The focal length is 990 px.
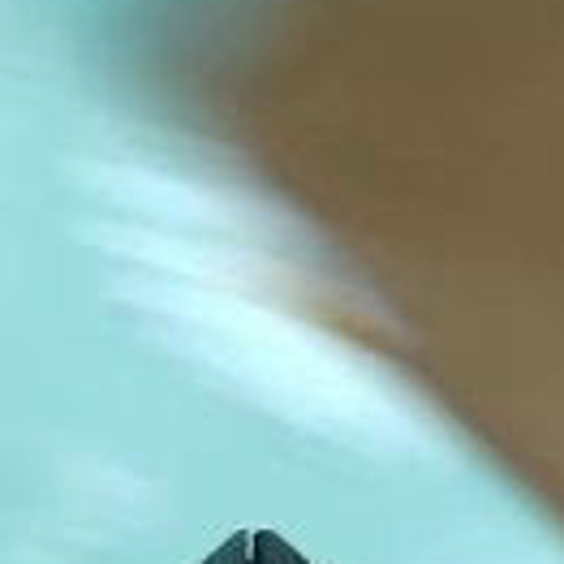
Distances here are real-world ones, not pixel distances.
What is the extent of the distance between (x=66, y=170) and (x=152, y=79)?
0.165 feet

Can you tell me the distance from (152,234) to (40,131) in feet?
0.183

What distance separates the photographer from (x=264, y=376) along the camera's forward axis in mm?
380

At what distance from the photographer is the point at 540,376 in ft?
1.139

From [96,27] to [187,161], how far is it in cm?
5.5

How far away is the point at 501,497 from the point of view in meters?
0.369

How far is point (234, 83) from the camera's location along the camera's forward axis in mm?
341

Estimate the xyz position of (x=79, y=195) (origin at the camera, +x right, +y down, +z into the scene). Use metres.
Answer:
(-0.076, -0.032, 0.374)

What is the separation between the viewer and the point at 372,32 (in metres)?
0.323

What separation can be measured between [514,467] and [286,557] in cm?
20.8

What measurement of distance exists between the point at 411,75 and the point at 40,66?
13.3 cm

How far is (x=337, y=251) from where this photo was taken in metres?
0.352

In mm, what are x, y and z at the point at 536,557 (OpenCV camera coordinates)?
(97, 105, 374)

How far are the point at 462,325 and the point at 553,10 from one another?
0.106 metres

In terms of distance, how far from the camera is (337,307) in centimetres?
36.2

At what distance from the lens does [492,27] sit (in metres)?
0.313

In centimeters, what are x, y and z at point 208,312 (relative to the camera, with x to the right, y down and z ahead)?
(-2.8, 1.2, 37.7)

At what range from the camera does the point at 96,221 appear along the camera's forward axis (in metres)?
0.376
